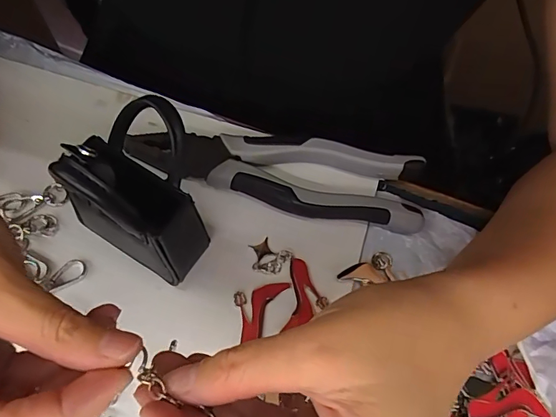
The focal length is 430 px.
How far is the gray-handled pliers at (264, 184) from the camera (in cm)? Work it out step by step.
Edge pixels: (131, 156), (413, 206)
Real size across the view ≈ 19.0 cm
Apparent size = sqrt((413 - 131)^2 + (206 - 156)^2) = 286 px
Distance from the camera = focal length * real size / apparent size = 430 * 19.0 / 286 = 28.6 cm
